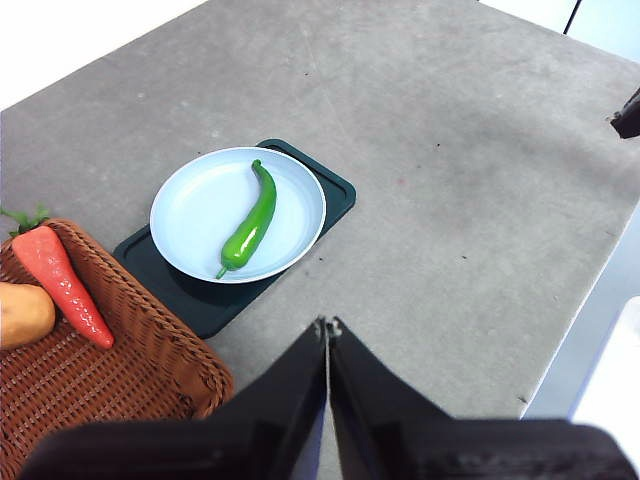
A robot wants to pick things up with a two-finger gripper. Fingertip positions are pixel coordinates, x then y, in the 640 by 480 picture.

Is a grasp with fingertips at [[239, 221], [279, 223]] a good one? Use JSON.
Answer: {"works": true}

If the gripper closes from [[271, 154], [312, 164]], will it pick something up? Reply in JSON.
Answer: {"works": false, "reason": "slips"}

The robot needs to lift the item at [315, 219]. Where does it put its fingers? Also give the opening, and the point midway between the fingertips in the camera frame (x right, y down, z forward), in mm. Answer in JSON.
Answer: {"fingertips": [[237, 218], [286, 208]], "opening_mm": 61, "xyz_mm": [-80, -33, 557]}

